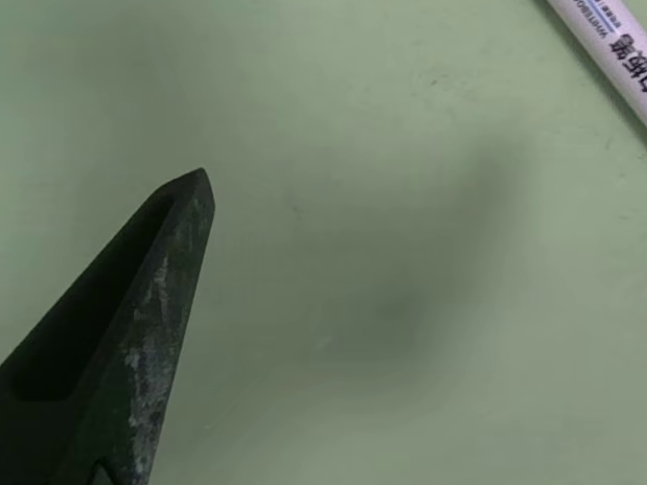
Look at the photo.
Please verify whether the lens is less than 30 centimetres from the point at 253,149. Answer in JSON.
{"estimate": true}
How far from the point at 23,248 is the point at 325,93? (in centimetres) Answer in JSON.
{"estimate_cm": 10.7}
Judging from the image, how far is the point at 424,21 from the point at 28,394? (in centimetres) Answer in JSON.
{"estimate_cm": 16.3}
I'd like the distance from the camera to the point at 28,394. (in centimetres) Answer in JSON.
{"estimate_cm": 8.1}
Report the depth value at the point at 397,419. (in centimetres) Answer in JSON.
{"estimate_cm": 20.6}
Give me the range from the camera to the point at 325,93. (in centimetres) Answer in JSON.
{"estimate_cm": 20.9}
In this image, is the point at 23,248 over 10 centimetres away from the camera? Answer in JSON.
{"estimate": true}
I'm wondering how far the point at 397,419 is from the point at 494,419. (in centimetres) Answer in JSON.
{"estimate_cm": 2.9}
